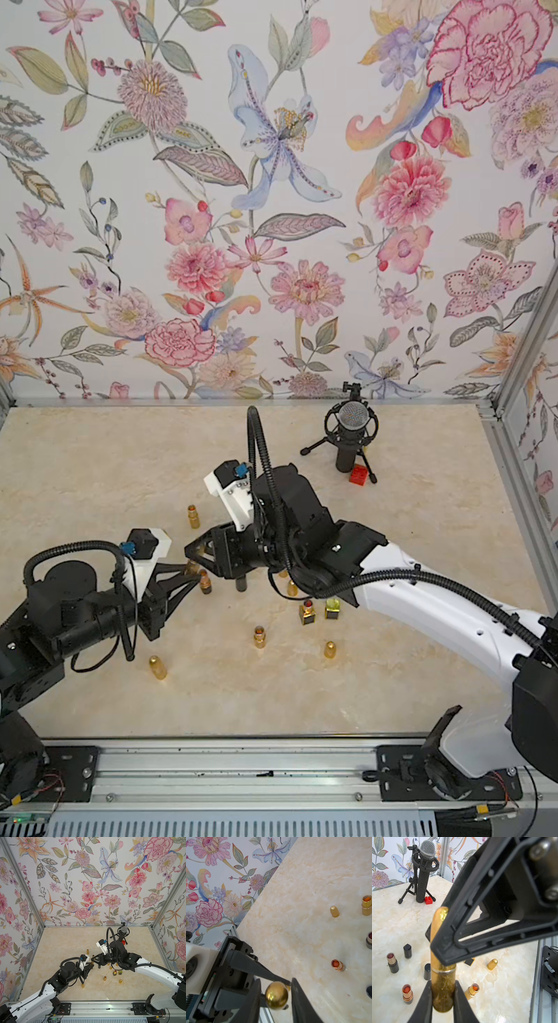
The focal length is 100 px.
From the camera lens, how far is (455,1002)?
76 mm

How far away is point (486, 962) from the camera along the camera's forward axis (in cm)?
35.9

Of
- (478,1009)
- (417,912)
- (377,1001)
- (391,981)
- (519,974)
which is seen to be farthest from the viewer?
(417,912)

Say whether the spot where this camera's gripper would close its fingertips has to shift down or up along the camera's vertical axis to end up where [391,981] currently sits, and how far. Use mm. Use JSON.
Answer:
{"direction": "down", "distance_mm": 70}

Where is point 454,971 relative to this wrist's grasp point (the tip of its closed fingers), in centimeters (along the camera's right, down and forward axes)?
(1.2, -1.9, -1.3)

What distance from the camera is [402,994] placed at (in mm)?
218

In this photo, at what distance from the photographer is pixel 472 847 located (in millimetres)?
653

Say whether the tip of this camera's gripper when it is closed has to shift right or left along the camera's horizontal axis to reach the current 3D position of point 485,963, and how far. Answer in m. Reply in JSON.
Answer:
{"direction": "right", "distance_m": 0.080}

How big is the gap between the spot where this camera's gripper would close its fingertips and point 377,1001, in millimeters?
214

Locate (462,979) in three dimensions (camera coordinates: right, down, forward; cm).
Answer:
(-1.0, 12.7, 29.3)

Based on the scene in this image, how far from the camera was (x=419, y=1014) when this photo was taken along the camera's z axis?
0.057m

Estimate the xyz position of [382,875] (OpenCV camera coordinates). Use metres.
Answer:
(-0.421, -0.263, 0.454)

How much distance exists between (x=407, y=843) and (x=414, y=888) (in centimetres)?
25.2

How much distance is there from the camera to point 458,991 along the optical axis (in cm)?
7.9

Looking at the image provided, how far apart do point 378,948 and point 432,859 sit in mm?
322

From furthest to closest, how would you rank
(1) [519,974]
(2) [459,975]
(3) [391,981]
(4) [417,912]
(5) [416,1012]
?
(4) [417,912] → (1) [519,974] → (2) [459,975] → (3) [391,981] → (5) [416,1012]

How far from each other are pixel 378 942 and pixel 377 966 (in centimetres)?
7.6

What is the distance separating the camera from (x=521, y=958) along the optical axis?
0.422 metres

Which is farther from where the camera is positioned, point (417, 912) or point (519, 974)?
point (417, 912)

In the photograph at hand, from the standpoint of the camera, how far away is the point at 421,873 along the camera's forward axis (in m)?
0.359

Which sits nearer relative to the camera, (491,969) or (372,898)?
(491,969)

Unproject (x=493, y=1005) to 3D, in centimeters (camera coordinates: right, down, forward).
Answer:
(6.5, 17.4, 27.9)

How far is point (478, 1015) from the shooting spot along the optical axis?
253 millimetres

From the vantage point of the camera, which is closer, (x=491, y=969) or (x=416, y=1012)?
(x=416, y=1012)

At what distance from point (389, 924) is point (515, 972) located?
45.1 centimetres

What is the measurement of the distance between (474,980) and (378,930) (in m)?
0.337

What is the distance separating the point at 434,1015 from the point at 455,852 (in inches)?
32.84
